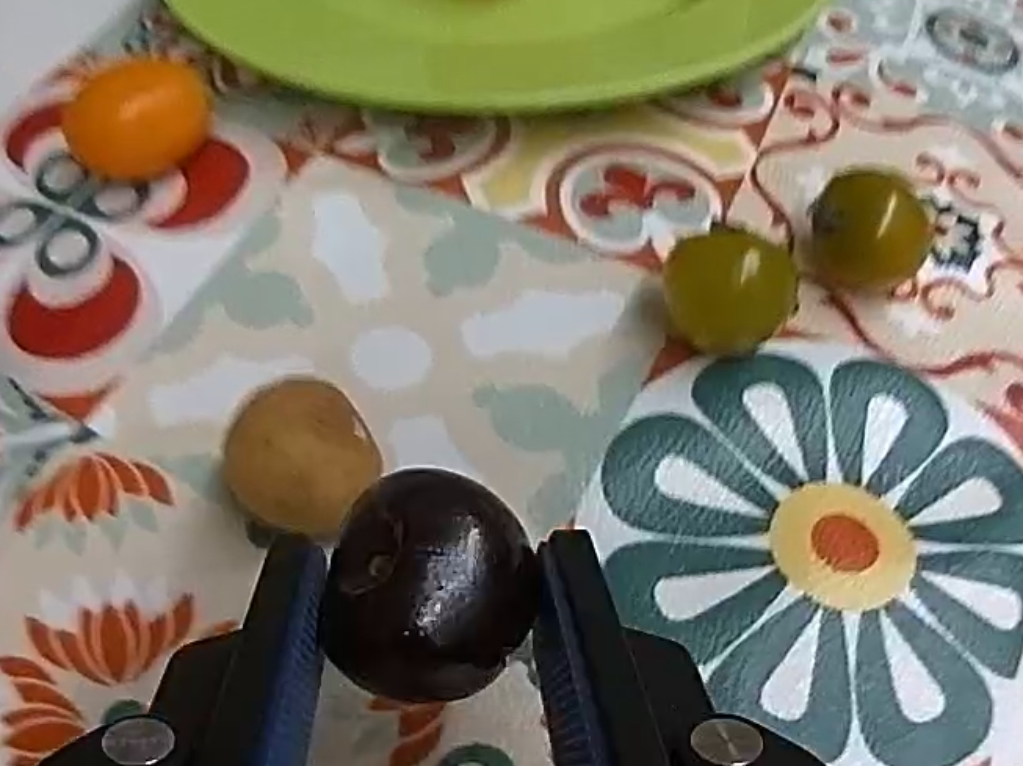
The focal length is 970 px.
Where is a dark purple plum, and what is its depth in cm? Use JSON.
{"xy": [428, 599], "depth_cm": 10.7}
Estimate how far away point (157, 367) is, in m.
0.206
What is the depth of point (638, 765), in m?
0.076
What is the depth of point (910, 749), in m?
0.142
